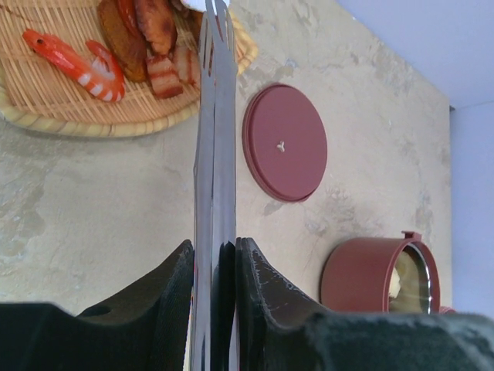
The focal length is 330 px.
Considering the brown food near (156, 21) and the shrimp near (99, 76), the one nearest the gripper tips turns out to be the shrimp.
